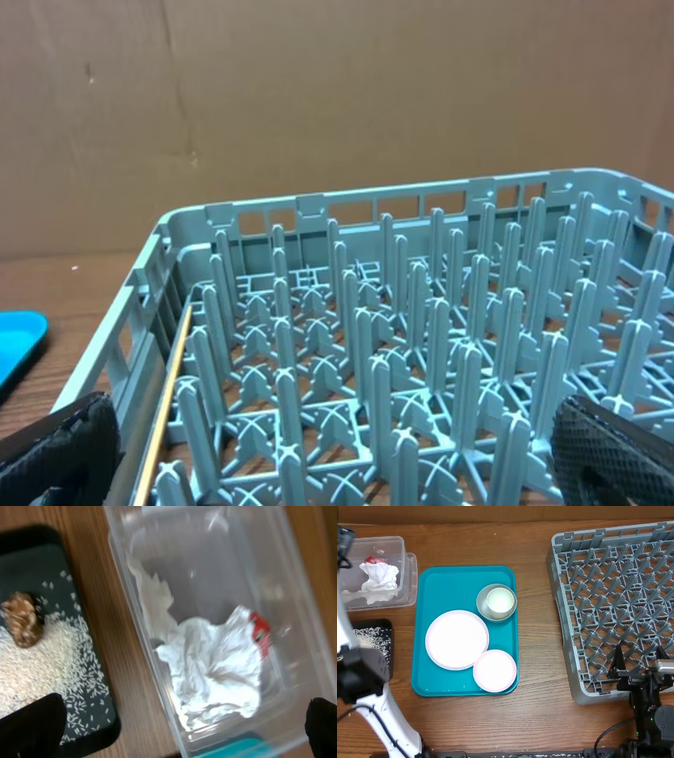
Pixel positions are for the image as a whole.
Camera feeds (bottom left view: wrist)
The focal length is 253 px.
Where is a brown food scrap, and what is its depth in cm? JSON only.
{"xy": [21, 618], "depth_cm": 29.6}
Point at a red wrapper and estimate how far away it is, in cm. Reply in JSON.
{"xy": [260, 630], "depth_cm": 32.1}
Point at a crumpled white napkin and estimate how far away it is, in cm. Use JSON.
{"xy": [213, 665], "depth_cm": 32.3}
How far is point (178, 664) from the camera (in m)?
0.322
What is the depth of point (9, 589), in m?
0.313
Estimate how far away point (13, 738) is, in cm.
6.7
